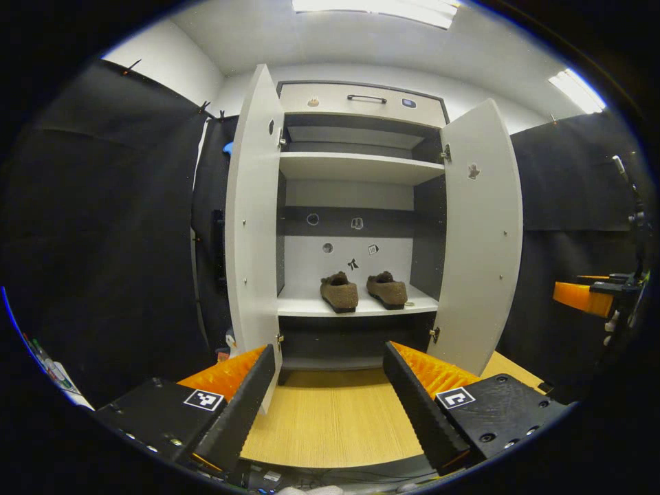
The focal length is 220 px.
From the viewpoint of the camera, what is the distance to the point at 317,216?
79.1cm

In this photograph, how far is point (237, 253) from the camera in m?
0.28

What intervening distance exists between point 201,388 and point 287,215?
2.435 feet

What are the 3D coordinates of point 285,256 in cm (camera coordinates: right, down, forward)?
(-16.1, 3.5, 78.7)

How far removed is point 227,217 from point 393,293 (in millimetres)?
459

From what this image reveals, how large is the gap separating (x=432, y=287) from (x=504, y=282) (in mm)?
313

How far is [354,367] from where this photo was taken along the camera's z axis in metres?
0.54

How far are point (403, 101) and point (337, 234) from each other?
58.2 cm

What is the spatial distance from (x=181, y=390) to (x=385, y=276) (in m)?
0.65

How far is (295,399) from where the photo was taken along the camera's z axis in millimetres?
501

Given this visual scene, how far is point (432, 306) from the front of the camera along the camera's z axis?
564 mm

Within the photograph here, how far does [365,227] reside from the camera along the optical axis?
0.81 meters

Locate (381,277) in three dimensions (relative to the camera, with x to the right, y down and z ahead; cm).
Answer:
(15.9, 10.5, 66.4)

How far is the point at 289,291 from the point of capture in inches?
28.05

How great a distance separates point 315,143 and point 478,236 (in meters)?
0.68

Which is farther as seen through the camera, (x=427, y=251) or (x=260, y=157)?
(x=427, y=251)

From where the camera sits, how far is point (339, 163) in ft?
1.91

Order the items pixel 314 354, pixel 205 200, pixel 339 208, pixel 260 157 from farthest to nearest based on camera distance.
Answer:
pixel 205 200 → pixel 339 208 → pixel 314 354 → pixel 260 157

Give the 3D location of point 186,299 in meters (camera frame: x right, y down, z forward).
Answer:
(-0.741, 0.302, 0.935)

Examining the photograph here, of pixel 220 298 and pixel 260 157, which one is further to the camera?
pixel 220 298

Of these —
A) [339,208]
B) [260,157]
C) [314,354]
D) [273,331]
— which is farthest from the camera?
[339,208]

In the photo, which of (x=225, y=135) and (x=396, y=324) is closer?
(x=396, y=324)

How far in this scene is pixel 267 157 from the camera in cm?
40.9
